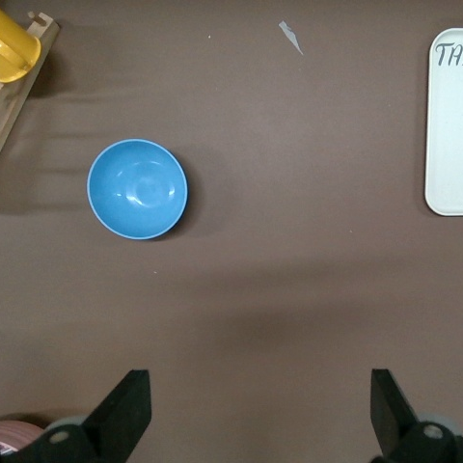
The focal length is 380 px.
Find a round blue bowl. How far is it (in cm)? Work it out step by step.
Location: (138, 188)
Endpoints: (87, 189), (187, 189)
Size in the image = 187 - 87 = 100 px
True size ≈ 13.4 cm
Depth = focal length · true size / size in the image = 380 · 13.4 / 100 = 50.9 cm
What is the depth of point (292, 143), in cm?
54.2
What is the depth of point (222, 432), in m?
0.595
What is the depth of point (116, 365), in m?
0.579
